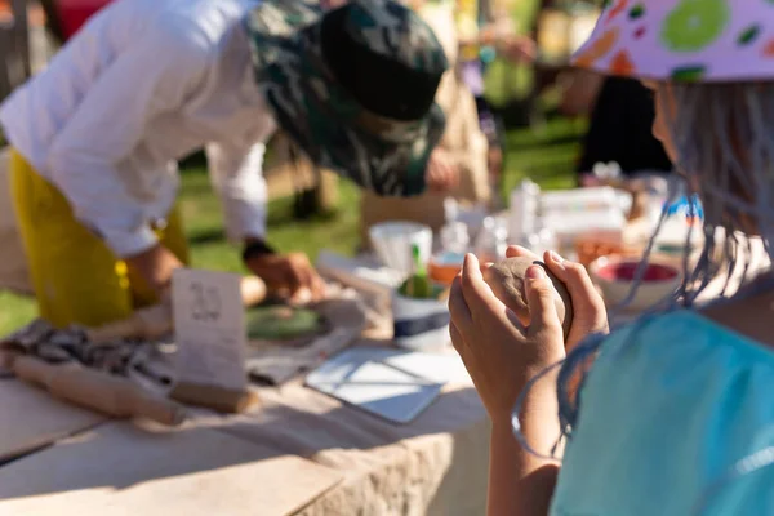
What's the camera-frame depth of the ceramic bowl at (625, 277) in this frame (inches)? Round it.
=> ~94 in.
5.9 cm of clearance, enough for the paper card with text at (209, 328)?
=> Nope.
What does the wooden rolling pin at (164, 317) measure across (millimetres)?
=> ~55 mm.
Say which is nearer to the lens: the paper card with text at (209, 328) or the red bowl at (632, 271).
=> The paper card with text.
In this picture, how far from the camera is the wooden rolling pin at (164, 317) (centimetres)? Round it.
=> ~228 cm.
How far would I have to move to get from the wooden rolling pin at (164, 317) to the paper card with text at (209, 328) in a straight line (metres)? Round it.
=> ~0.24 m.
